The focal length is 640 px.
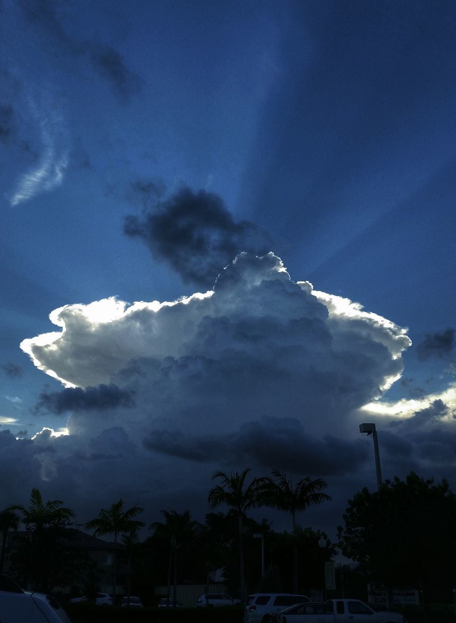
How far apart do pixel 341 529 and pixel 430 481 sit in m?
6.25

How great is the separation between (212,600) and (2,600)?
54.9 metres

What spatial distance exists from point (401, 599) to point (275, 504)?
9.76m

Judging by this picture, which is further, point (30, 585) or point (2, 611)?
point (30, 585)

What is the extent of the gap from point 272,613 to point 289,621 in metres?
5.41

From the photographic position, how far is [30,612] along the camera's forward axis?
335cm

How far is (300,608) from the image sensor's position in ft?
80.3

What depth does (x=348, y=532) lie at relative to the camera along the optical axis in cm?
3761

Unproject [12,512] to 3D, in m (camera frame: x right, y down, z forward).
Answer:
(-21.44, 20.06, 63.54)

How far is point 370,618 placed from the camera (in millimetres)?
24232

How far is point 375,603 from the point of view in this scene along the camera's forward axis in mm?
40537

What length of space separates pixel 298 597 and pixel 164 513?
27743 millimetres

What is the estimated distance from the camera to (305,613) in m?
24.2

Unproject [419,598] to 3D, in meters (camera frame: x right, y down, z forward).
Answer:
(10.10, 15.14, 33.54)

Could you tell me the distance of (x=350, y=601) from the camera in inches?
963

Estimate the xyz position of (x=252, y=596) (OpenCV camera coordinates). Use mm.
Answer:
(1200, 13827, 30888)

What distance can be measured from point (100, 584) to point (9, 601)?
2871 inches

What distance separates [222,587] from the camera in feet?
241

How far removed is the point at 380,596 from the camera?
41254mm
